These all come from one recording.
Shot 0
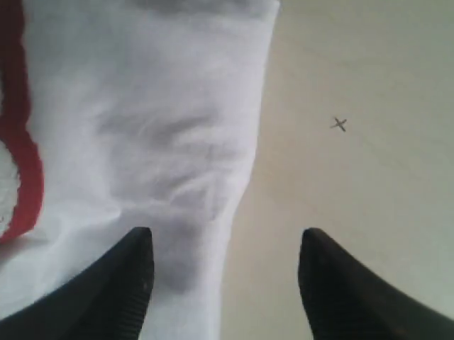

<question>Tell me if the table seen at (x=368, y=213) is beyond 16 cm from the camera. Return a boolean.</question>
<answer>True</answer>
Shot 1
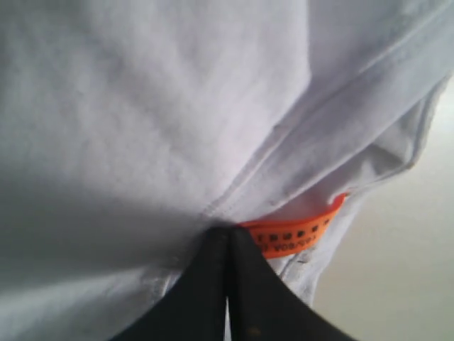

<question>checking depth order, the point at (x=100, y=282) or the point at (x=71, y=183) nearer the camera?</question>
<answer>point at (x=71, y=183)</answer>
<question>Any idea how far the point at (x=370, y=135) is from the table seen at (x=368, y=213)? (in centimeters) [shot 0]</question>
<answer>4.7</answer>
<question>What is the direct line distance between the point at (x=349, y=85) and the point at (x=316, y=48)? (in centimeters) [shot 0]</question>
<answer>2.9</answer>
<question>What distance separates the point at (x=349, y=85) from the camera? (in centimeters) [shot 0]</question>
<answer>20.7</answer>
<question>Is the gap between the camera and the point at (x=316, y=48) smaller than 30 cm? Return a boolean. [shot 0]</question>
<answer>True</answer>
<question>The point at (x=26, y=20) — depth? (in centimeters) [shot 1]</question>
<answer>6.4</answer>
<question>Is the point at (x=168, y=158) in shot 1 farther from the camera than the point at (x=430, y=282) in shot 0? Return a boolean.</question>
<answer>False</answer>
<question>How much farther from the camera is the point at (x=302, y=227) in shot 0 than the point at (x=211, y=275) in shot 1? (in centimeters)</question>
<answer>13.1</answer>
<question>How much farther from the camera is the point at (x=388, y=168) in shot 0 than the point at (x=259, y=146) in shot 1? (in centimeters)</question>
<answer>10.3</answer>
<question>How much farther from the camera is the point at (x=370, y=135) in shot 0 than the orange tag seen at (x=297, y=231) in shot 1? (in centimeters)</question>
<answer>8.9</answer>
